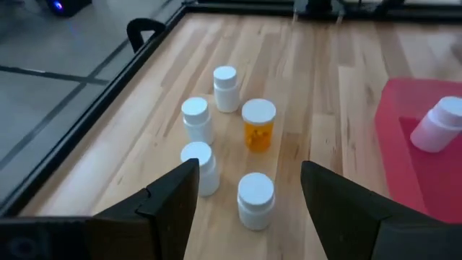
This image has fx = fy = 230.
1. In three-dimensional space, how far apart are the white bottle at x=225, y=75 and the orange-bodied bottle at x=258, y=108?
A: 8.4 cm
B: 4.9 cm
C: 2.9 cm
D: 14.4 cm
A
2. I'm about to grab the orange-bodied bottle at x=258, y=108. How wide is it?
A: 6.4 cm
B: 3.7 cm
B
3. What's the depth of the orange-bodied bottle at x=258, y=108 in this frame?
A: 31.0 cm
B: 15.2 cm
A
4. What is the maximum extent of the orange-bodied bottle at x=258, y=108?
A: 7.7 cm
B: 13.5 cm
A
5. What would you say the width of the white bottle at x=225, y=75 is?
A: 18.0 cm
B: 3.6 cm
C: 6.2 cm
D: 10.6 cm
B
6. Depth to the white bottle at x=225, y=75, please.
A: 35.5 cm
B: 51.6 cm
A
